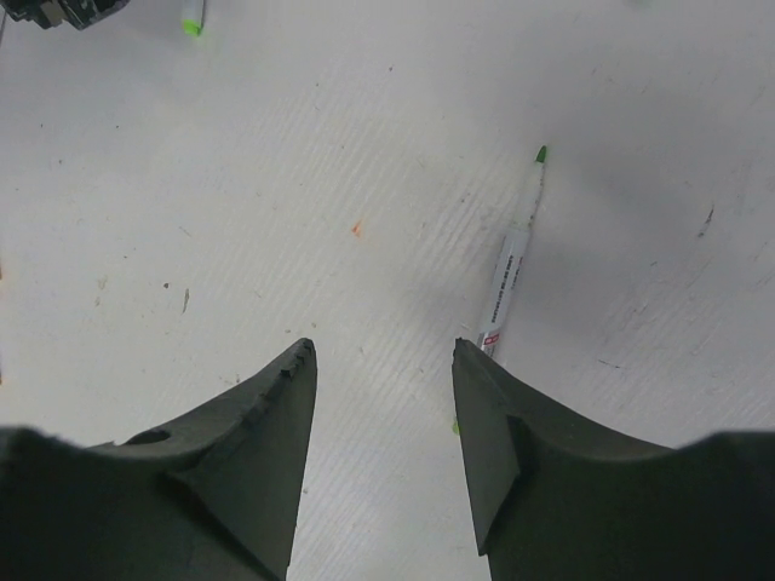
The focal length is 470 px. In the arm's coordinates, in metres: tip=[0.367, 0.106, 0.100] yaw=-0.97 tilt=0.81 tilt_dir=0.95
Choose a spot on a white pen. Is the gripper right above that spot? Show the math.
White pen: pixel (517, 236)
Where the gripper would land: (444, 309)
Offset right in the image ≈ 0.033 m
Offset up in the image ≈ 0.034 m
Image right, in the arm's axes = (cos(yaw), sin(yaw)) = (cos(-0.97), sin(-0.97)) = (0.565, -0.825)
Image up, in the arm's axes = (-sin(yaw), cos(yaw)) = (0.825, 0.565)
Move = offset right * image right + offset up * image up = 0.033 * (0.565, -0.825) + 0.034 * (0.825, 0.565) = (0.047, -0.008) m
Goal = tip + move = (0.367, 0.106) + (0.047, -0.008) = (0.414, 0.098) m
Length of the move = sqrt(0.047^2 + (-0.008)^2) = 0.048 m
Lined up (within 0.02 m)? 0.048 >= 0.02, so no
